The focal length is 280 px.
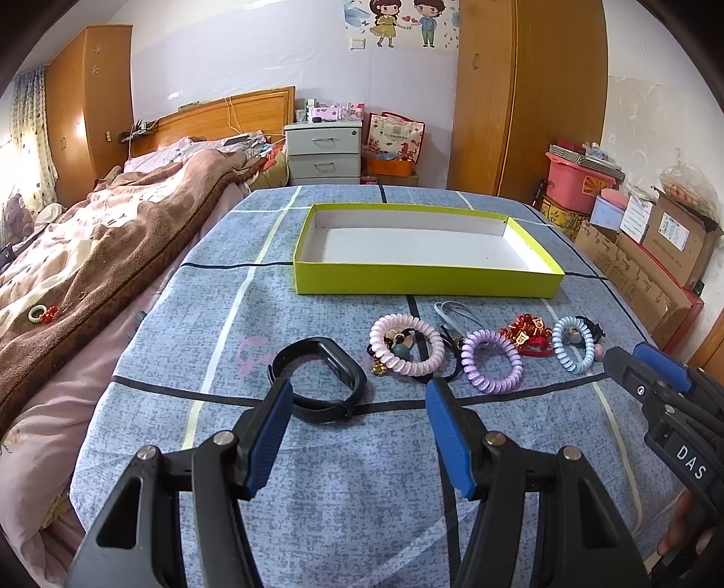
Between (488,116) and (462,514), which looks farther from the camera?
(488,116)

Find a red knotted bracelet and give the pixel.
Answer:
(527, 337)

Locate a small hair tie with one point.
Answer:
[41,310]

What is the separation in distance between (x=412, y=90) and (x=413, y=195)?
60.23 inches

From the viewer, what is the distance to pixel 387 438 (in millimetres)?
148

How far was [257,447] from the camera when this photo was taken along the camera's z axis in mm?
72

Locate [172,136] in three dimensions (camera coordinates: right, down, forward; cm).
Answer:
(-136.5, -128.5, 139.8)

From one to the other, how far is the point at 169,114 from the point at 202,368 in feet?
7.483

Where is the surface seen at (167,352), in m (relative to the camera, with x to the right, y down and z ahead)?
(-0.155, 0.033, 0.187)

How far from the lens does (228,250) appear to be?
0.310 m

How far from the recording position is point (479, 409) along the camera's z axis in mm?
161

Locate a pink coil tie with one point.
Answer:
[407, 344]

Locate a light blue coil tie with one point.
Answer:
(573, 344)

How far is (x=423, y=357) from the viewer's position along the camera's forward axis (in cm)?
19.7

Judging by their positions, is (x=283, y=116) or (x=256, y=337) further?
(x=283, y=116)

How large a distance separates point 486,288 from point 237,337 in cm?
22.4

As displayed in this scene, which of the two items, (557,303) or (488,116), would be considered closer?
(557,303)

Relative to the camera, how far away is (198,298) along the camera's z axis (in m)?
0.237

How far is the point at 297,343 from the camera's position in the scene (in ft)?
0.629

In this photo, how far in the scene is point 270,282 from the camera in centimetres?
26.2

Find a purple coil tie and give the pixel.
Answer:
(492,367)

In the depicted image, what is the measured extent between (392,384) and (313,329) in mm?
79

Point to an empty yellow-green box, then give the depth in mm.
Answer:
[426,281], 238 mm
